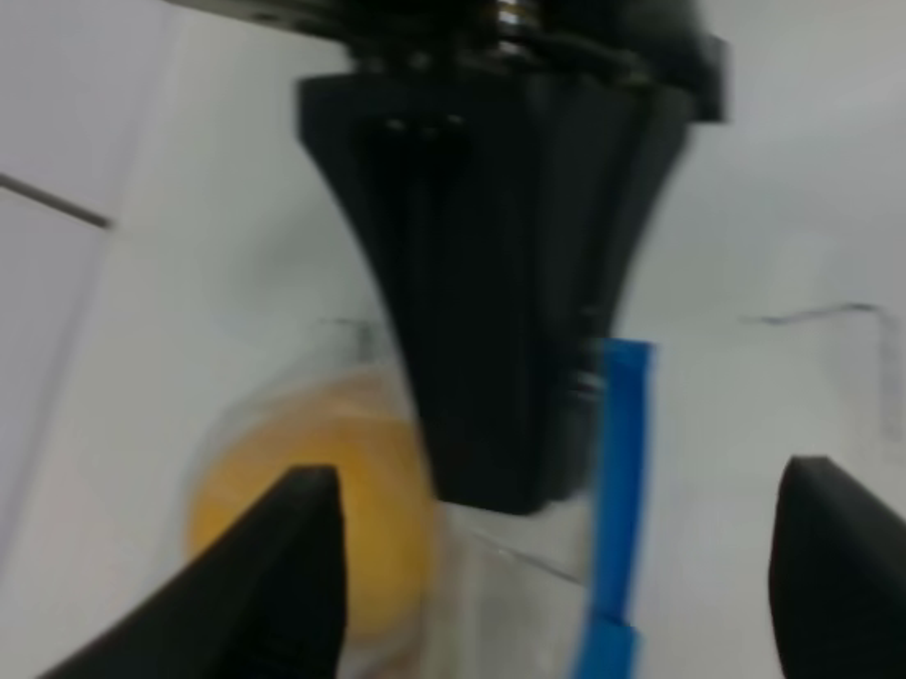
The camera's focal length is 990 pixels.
Input: Relative to the gripper, is the yellow fruit at 383,512 on the left?
Output: yes
Input: How far should the end effector advance along its axis to be level with the yellow fruit at 383,512, in centimetres? A rough figure will do.
Output: 12 centimeters
